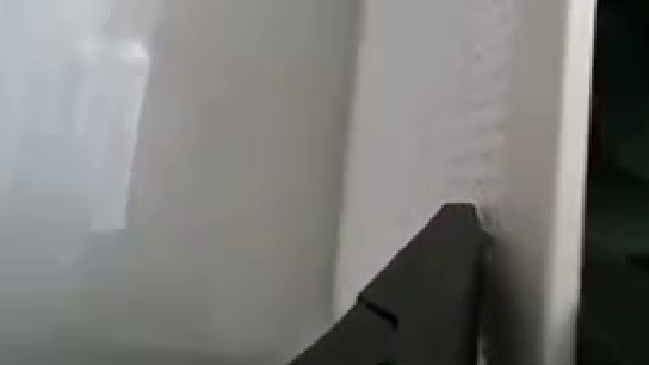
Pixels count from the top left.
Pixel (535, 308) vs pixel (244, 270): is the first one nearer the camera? yes
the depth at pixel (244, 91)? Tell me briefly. It's roughly 30.7 centimetres from the lens.
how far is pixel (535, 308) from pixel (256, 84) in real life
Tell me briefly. I get 23.7 centimetres.
